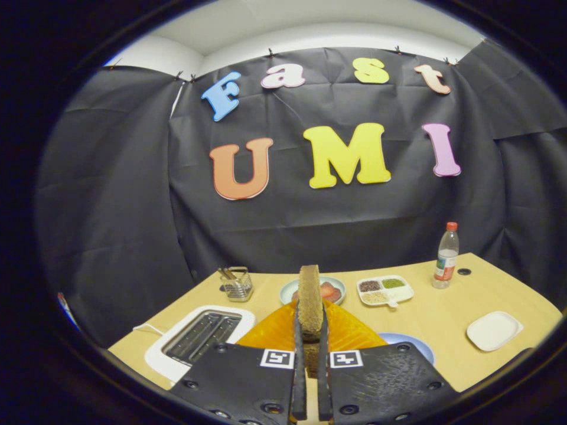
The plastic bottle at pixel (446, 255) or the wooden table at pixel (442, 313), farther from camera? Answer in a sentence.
Given the plastic bottle at pixel (446, 255) and the wooden table at pixel (442, 313), the farther one from the lens is the plastic bottle.

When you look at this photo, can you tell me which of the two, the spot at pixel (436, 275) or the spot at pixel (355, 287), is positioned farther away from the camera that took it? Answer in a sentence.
Of the two, the spot at pixel (436, 275) and the spot at pixel (355, 287), the farther is the spot at pixel (355, 287).

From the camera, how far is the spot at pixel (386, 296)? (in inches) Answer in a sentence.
The photo places the spot at pixel (386, 296) at a depth of 16.9 in.

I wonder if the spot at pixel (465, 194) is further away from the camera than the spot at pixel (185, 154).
nope

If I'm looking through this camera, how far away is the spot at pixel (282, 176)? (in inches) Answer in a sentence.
The distance between the camera and the spot at pixel (282, 176) comes out to 32.8 in.

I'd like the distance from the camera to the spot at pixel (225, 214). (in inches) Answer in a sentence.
The spot at pixel (225, 214) is at a depth of 34.7 in.

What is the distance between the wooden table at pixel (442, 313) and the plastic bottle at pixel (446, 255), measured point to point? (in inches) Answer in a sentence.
The wooden table at pixel (442, 313) and the plastic bottle at pixel (446, 255) are 7.5 in apart.

